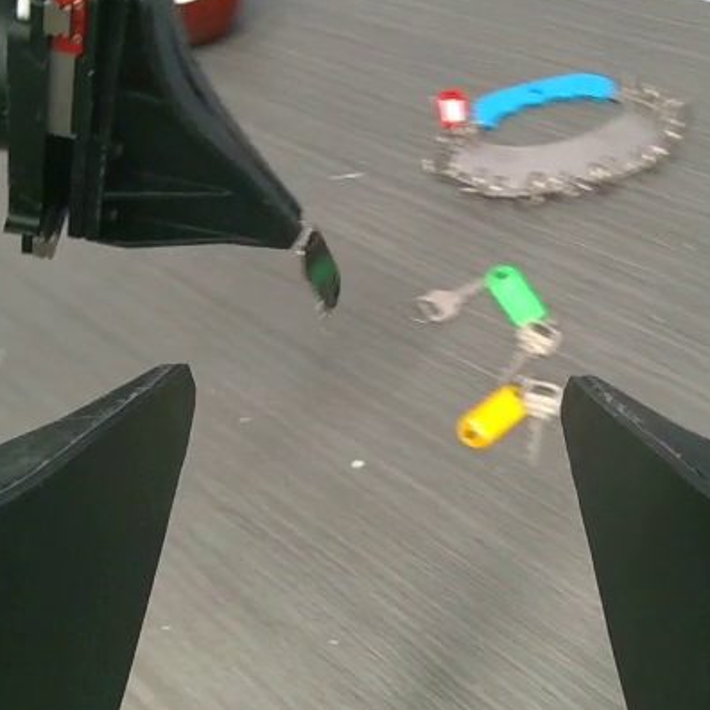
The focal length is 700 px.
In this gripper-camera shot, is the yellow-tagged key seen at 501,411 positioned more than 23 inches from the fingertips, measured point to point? no
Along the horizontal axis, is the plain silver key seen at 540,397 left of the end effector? no
